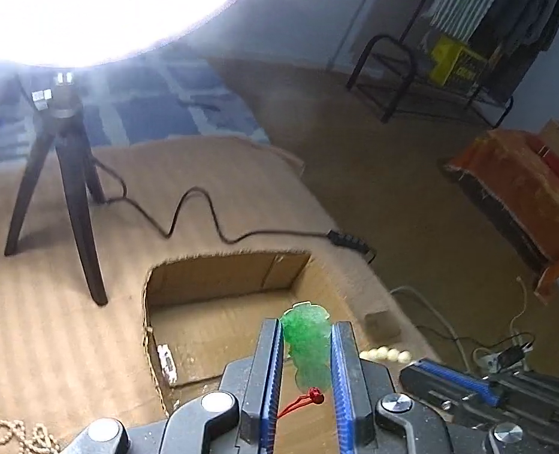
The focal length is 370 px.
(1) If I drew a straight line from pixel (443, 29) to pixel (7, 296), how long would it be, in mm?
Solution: 2024 mm.
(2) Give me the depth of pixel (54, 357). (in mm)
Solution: 261 mm.
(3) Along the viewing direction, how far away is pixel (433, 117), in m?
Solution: 2.100 m.
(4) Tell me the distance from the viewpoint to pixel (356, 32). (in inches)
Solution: 74.7 in.
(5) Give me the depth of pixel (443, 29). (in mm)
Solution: 1582 mm.
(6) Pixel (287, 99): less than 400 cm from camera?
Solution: Yes.
